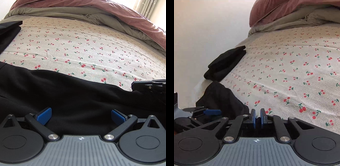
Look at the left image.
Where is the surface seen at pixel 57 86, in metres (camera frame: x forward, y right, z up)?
(0.154, -0.043, -0.006)

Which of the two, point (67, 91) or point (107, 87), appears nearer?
point (67, 91)

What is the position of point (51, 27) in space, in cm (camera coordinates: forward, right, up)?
(34.7, -13.7, 24.6)

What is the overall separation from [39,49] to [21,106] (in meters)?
0.19

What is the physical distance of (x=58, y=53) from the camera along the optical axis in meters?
0.25

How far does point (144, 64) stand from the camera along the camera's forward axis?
0.33 meters

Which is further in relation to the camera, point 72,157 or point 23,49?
point 23,49

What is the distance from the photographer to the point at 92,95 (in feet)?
0.53

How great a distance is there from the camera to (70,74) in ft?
0.68

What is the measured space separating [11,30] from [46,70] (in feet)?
0.93

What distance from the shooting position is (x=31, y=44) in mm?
253

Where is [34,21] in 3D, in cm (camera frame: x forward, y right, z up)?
(36.8, -24.9, 31.9)

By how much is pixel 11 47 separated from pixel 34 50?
96mm

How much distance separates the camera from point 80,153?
0.04m

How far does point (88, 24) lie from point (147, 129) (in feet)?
1.81

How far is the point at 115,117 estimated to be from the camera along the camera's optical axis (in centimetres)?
12.5

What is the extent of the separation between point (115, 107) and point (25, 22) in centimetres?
55.7

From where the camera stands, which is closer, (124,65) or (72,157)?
(72,157)

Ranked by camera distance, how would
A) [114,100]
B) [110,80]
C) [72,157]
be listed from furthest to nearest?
[110,80] → [114,100] → [72,157]

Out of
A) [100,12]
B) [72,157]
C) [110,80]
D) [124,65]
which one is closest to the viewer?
[72,157]

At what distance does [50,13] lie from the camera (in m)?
0.47

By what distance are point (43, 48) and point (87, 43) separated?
0.502ft

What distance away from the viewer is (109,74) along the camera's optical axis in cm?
23.5
